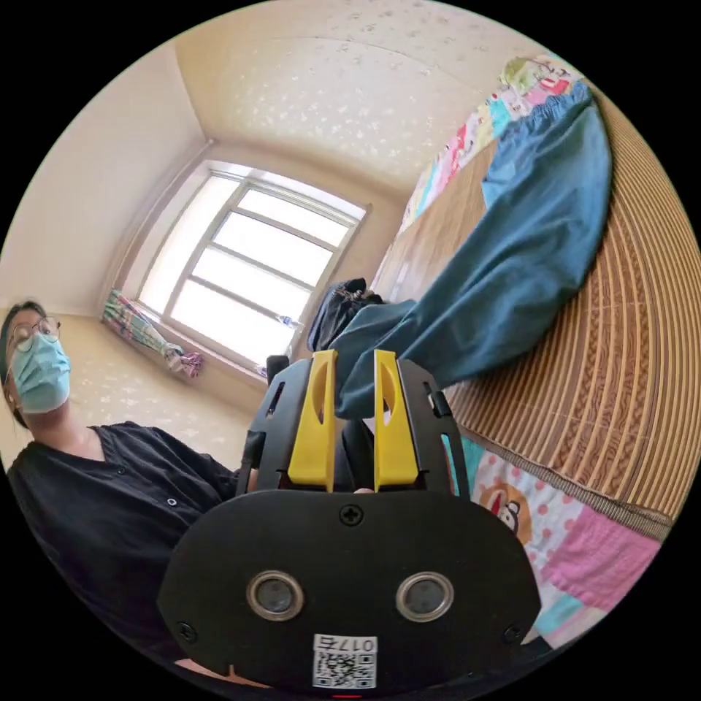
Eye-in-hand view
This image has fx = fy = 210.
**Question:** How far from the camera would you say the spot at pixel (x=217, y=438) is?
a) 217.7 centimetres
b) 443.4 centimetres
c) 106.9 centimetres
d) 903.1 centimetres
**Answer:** c

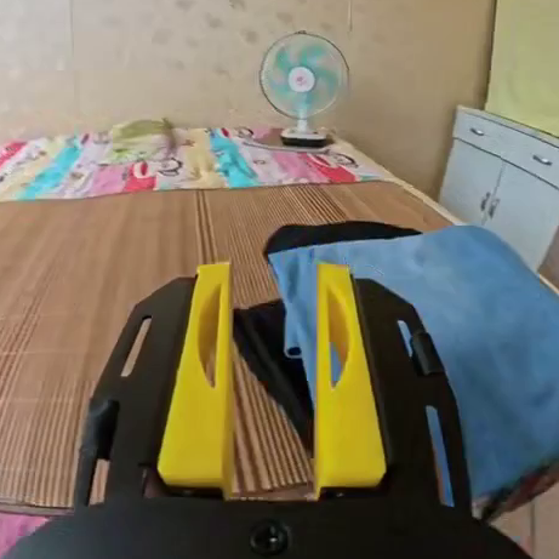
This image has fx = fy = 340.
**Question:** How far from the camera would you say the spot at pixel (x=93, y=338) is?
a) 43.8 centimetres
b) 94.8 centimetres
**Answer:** a

